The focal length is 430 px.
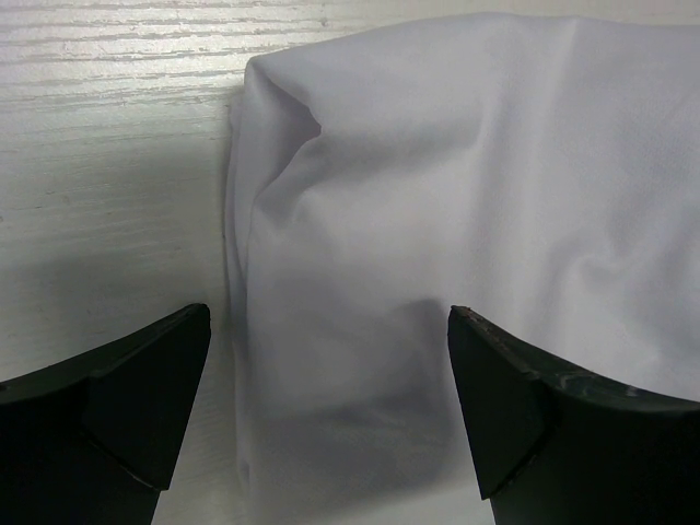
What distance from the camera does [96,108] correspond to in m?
0.12

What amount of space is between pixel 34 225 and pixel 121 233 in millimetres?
24

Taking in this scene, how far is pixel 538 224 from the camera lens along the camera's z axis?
175 millimetres

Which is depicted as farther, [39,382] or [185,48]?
[185,48]

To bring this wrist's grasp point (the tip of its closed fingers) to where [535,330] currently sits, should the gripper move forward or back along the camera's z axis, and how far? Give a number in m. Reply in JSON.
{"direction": "forward", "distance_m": 0.033}

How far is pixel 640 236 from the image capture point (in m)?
0.20

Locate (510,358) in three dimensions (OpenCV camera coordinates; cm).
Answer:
(3.7, 2.0, 9.5)

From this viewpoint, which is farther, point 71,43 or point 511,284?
point 511,284

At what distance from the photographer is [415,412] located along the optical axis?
16.4 cm

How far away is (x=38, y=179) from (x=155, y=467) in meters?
0.09

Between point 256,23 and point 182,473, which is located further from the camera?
point 182,473

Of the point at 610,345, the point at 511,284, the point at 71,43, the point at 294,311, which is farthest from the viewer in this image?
the point at 610,345

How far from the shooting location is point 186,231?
14.2cm

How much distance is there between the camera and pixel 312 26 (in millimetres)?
137

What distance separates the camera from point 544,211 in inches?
6.90

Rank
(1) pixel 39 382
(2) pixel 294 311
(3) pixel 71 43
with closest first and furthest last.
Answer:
(1) pixel 39 382 → (3) pixel 71 43 → (2) pixel 294 311

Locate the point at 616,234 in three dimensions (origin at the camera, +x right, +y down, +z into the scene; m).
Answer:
(0.124, -0.015, 0.193)

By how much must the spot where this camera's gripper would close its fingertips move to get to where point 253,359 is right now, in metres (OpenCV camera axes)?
(-0.026, 0.017, 0.005)

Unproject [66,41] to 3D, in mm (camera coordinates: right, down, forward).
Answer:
(-75, -62, 116)

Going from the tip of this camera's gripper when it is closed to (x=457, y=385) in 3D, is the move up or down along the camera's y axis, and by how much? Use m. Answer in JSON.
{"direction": "down", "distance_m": 0.021}

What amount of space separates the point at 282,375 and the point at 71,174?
0.09m

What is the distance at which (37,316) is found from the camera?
0.13m

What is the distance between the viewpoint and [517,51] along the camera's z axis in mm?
154

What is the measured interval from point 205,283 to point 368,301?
5.8 centimetres

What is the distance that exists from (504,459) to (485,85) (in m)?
0.12

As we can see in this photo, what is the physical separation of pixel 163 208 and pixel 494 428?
0.378 ft

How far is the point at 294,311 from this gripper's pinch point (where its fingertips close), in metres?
0.01
